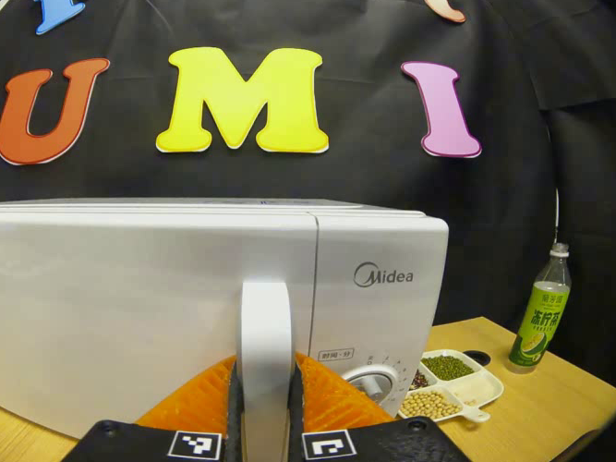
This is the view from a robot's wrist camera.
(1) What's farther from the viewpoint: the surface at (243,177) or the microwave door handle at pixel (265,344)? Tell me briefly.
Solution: The surface at (243,177), I'd say.
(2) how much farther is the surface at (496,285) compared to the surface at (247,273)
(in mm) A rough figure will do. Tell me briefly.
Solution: Around 509 mm, I think.
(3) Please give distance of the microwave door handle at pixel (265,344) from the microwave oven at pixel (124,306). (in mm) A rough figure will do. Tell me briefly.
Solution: 67 mm or so.
